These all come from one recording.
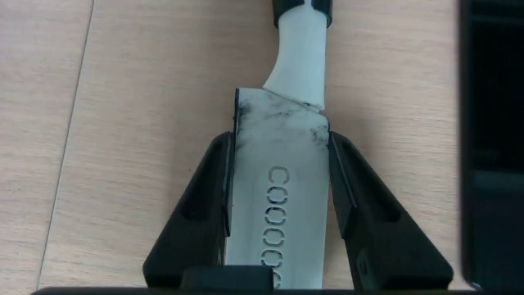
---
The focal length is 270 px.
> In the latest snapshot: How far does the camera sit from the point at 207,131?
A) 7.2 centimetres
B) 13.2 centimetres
B
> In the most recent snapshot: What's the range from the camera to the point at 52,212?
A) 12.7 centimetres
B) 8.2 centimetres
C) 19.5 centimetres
A
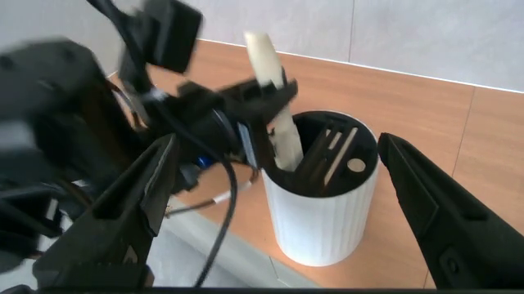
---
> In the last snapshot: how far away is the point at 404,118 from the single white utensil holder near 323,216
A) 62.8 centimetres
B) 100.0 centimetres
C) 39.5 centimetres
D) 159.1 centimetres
C
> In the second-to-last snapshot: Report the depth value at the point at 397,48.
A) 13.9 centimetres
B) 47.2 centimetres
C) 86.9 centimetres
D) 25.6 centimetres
A
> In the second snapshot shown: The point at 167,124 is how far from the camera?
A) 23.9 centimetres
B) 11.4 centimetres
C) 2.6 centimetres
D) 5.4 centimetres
A
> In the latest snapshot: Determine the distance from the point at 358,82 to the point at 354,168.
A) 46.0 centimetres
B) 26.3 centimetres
A
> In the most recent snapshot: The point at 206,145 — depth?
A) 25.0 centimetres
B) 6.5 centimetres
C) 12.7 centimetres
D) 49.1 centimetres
A
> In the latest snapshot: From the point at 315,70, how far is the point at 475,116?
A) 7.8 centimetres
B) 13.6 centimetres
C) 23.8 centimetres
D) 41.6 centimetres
D
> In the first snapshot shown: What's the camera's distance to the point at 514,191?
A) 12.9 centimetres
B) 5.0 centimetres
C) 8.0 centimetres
A
